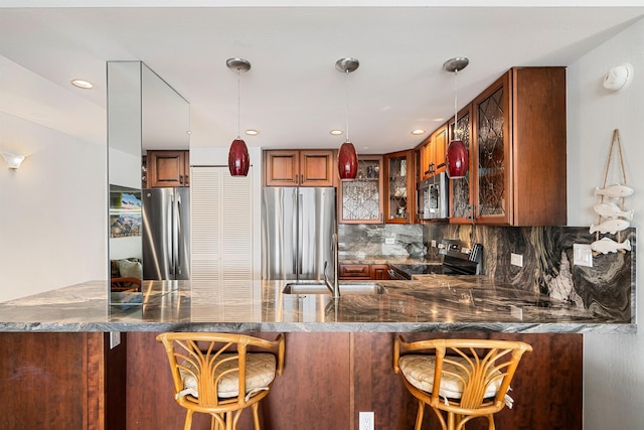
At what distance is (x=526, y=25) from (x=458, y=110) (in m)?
1.05

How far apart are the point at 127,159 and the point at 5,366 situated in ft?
3.71

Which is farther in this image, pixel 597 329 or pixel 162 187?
pixel 162 187

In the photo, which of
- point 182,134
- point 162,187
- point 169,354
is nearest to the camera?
point 169,354

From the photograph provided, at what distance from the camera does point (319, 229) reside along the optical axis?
3646mm

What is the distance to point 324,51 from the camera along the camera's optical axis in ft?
5.26

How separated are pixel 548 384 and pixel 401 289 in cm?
85

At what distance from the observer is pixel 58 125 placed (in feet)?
10.1

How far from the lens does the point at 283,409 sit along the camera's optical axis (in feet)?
5.48

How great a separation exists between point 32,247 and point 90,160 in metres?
1.09

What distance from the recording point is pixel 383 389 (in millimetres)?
1638

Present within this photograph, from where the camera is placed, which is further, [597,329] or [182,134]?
[182,134]

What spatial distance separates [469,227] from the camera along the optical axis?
3035 mm

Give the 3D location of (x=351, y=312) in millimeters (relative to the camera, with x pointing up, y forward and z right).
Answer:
(-449, 1519, 136)

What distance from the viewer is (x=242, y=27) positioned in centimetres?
141

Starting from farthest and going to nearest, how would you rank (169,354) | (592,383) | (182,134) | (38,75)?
1. (182,134)
2. (38,75)
3. (592,383)
4. (169,354)

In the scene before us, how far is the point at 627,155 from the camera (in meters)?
1.42

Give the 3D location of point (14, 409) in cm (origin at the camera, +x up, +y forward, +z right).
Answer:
(-92, 157, -146)

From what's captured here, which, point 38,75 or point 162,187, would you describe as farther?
point 162,187

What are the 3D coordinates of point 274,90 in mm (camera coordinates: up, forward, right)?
(785, 2080, -301)

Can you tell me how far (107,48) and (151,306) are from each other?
128 cm

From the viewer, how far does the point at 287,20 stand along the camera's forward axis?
1360mm

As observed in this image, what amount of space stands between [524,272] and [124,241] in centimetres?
240
